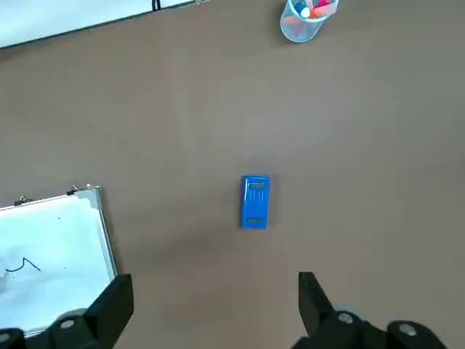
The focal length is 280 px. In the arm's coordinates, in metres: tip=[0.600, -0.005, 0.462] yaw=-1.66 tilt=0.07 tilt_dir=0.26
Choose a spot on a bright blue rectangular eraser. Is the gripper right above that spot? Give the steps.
Bright blue rectangular eraser: at (256, 185)
Going straight down, the gripper lands at: (235, 191)
Error right in the image ≈ 0.042 m
Error up in the image ≈ 0.015 m
Image right, in the arm's axes = (cos(yaw), sin(yaw)) = (cos(-1.66), sin(-1.66)) = (-0.089, -0.996)
Image up, in the arm's axes = (-sin(yaw), cos(yaw)) = (0.996, -0.089)
Move = error right × image right + error up × image up = 0.042 × (-0.089, -0.996) + 0.015 × (0.996, -0.089) = (0.011, -0.043) m
Target = tip + move = (0.600, -0.005) + (0.011, -0.043) = (0.611, -0.048) m
Distance to move = √(0.011² + (-0.043)²) = 0.044 m
Lined up (within 0.02 m)? 0.044 ≥ 0.02, so no
